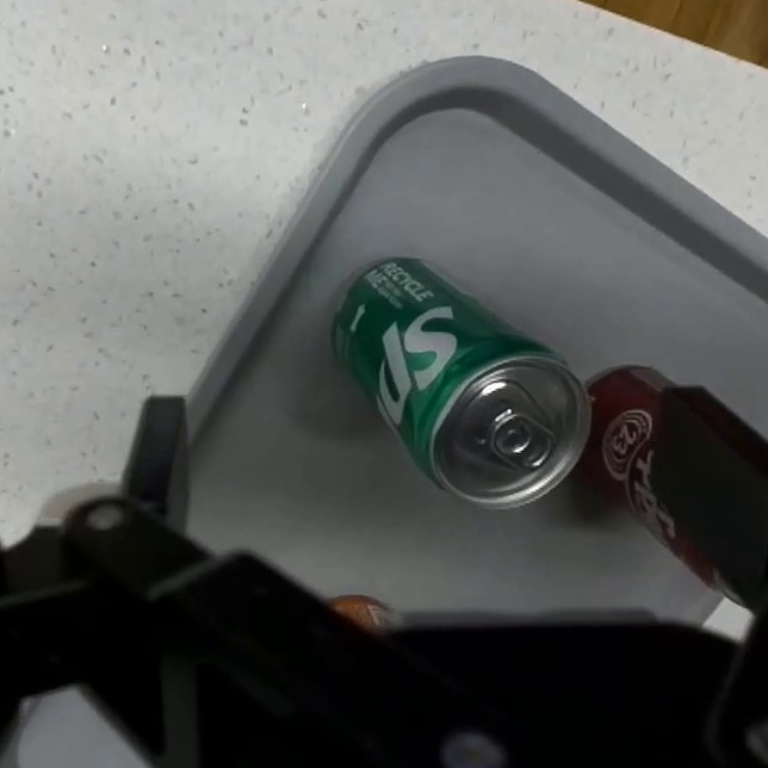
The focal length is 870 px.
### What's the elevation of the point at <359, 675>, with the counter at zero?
269 millimeters

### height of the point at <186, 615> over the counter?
254 millimeters

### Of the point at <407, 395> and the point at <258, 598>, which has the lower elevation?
the point at <407, 395>

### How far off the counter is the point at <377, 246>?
0 millimeters

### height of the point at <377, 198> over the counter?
0 millimeters

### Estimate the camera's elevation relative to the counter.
327 millimeters

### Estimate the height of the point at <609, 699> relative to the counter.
271 millimeters

